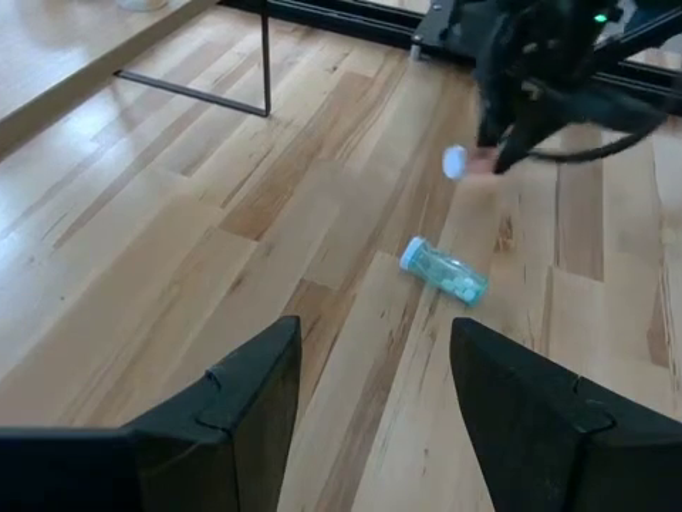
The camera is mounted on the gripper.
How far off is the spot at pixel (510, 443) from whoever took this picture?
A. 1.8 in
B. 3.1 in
B
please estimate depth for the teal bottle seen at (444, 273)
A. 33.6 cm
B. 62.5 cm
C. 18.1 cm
A
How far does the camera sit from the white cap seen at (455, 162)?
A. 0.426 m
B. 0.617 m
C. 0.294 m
A
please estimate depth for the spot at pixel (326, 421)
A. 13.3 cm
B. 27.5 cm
B
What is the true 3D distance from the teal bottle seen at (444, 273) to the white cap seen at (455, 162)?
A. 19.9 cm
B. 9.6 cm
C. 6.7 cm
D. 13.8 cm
D
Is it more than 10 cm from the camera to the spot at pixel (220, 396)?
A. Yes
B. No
B
